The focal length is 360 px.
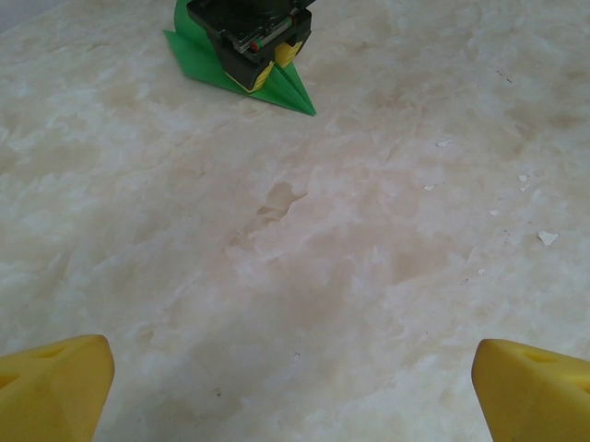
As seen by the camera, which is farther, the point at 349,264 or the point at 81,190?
the point at 81,190

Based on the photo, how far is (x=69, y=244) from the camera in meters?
0.302

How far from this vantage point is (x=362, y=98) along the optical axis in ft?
1.191

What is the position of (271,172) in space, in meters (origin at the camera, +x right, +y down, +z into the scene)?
(-0.016, -0.046, 0.326)

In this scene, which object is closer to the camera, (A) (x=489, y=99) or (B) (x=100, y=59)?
(A) (x=489, y=99)

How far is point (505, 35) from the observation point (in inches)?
15.67

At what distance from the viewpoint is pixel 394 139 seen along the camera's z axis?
13.27 inches

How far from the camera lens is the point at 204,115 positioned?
0.363 m

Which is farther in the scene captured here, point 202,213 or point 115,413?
point 202,213

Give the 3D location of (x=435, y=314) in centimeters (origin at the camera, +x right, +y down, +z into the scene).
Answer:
(10.6, 6.5, 26.0)

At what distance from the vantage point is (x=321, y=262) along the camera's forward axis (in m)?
0.283

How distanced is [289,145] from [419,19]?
23.8 cm

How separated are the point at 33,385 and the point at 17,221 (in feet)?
1.027

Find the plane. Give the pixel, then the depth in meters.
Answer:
(198, 60), 0.384 meters

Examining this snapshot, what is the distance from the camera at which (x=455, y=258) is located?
0.279 m

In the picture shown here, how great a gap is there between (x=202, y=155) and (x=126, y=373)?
193mm

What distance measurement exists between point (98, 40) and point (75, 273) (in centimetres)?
30.1

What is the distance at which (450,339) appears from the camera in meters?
0.251
